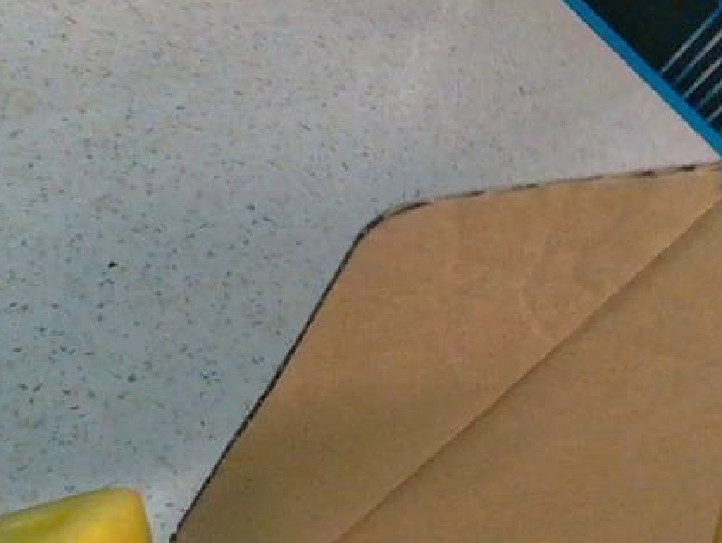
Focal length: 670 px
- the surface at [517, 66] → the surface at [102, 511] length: 21.3 inches.
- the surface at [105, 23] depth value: 14.7 inches.
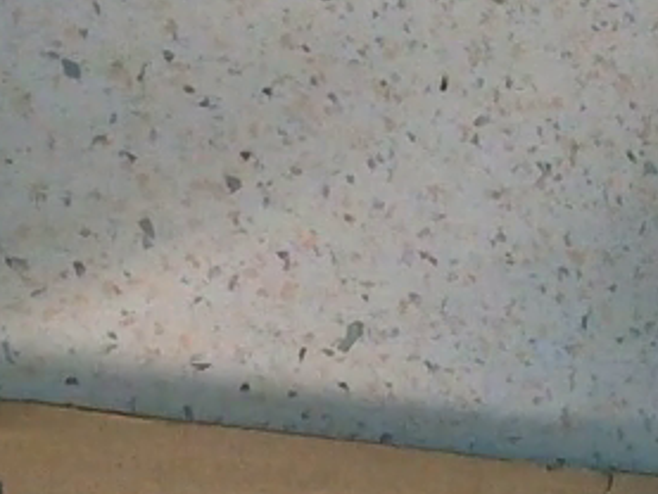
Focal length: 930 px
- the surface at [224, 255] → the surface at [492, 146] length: 2.9 inches.
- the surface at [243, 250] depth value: 6.9 inches.
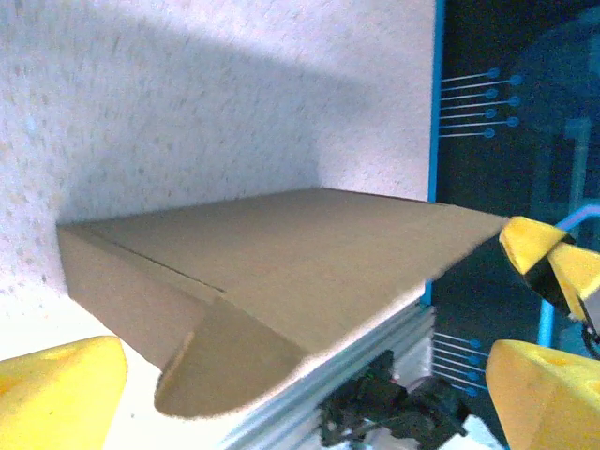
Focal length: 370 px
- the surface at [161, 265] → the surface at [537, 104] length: 28.0 inches.
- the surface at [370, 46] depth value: 20.0 inches.
